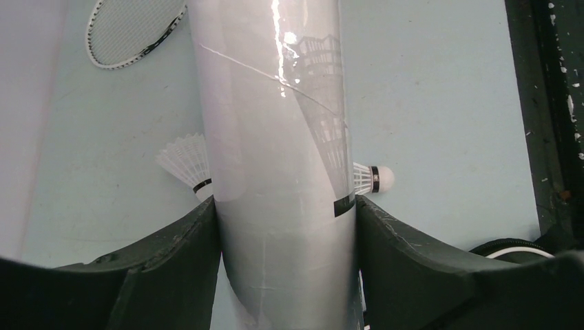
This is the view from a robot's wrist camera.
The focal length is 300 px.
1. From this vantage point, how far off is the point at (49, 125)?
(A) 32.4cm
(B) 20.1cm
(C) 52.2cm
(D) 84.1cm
C
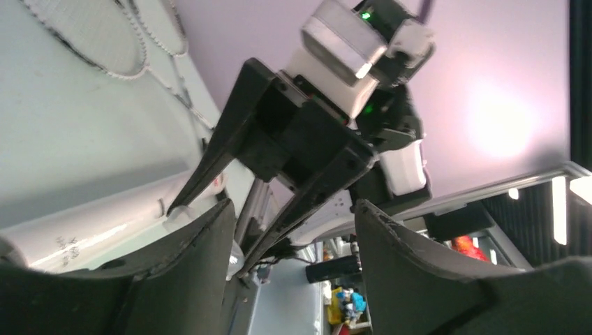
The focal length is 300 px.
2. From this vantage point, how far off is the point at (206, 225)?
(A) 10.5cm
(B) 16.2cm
A
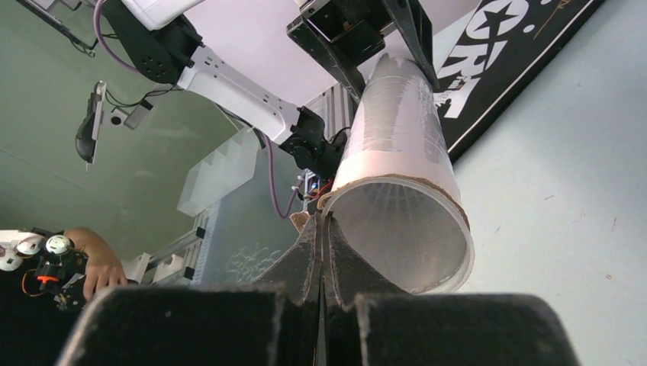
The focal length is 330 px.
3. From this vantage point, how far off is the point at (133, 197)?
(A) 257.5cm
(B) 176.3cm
B
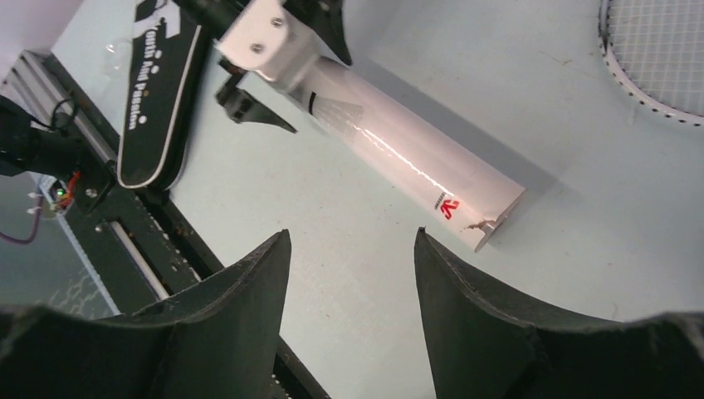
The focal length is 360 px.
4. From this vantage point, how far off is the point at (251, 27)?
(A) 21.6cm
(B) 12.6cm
A
